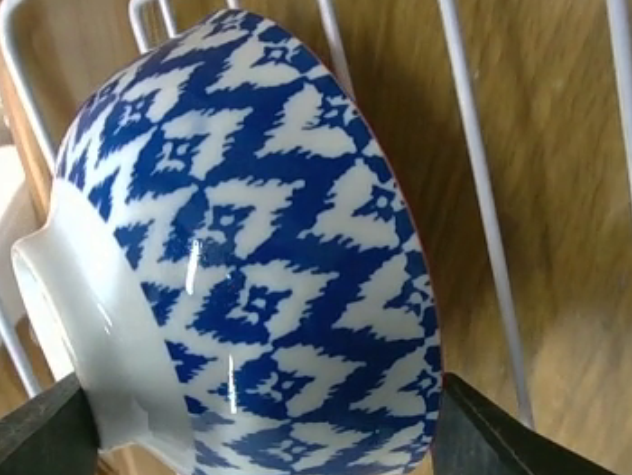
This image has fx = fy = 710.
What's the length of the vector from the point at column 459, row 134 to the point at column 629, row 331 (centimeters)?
Approximately 5.5 centimeters

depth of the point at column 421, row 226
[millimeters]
Approximately 177 millimeters

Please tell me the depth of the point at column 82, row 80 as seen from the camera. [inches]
Approximately 8.1 inches

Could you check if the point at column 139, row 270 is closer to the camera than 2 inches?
No

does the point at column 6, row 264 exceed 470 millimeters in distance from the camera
No

